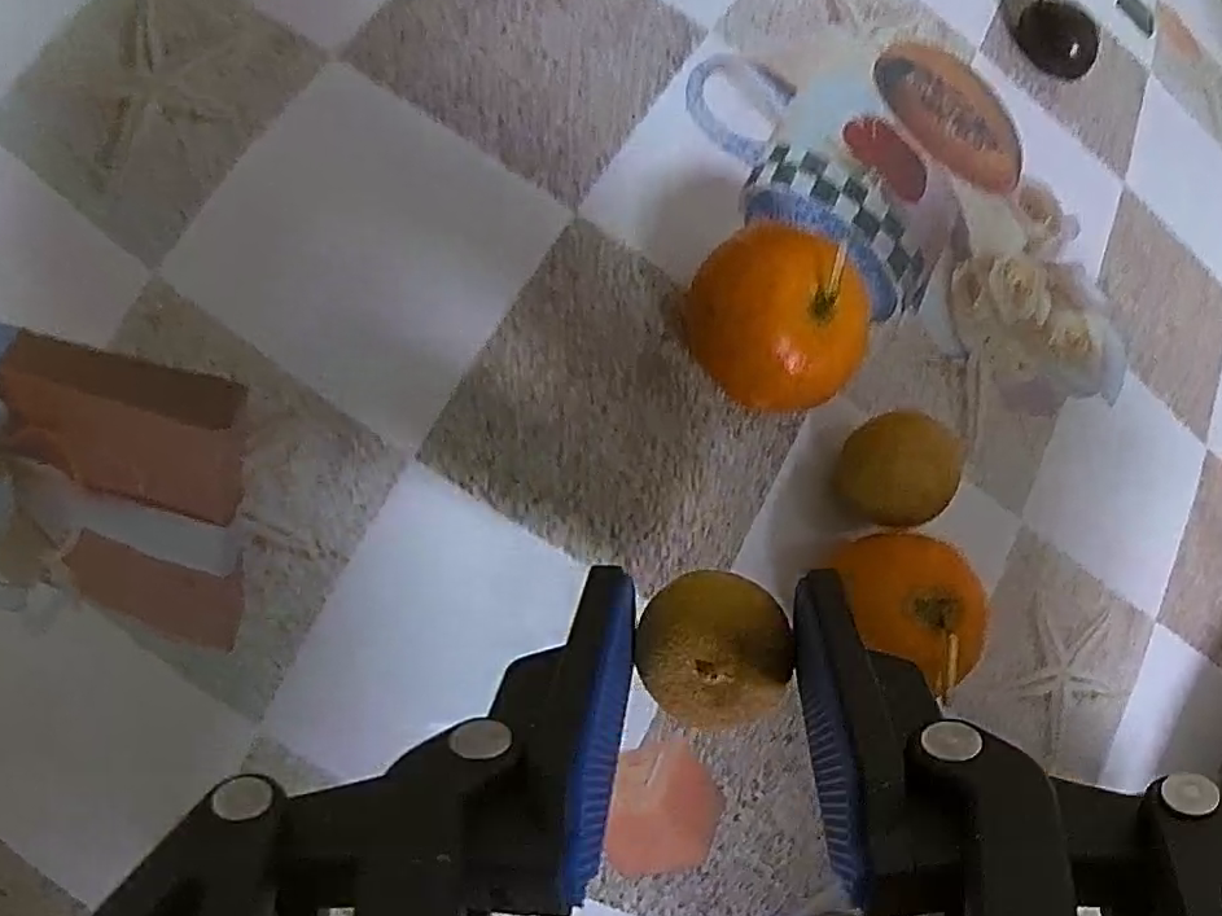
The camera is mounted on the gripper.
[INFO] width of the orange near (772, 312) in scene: 3.6 centimetres
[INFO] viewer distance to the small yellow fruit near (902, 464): 15.9 centimetres
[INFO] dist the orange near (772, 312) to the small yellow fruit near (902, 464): 4.3 centimetres
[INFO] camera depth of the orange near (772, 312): 14.5 centimetres
